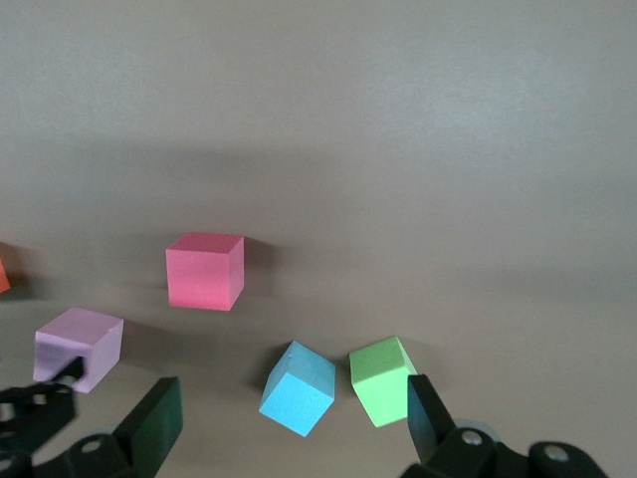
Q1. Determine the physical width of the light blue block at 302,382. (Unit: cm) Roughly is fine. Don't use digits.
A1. Eight centimetres

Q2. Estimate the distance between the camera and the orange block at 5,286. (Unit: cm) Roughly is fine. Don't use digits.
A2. Forty-four centimetres

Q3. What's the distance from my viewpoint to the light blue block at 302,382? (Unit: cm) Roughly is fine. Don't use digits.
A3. Thirty-nine centimetres

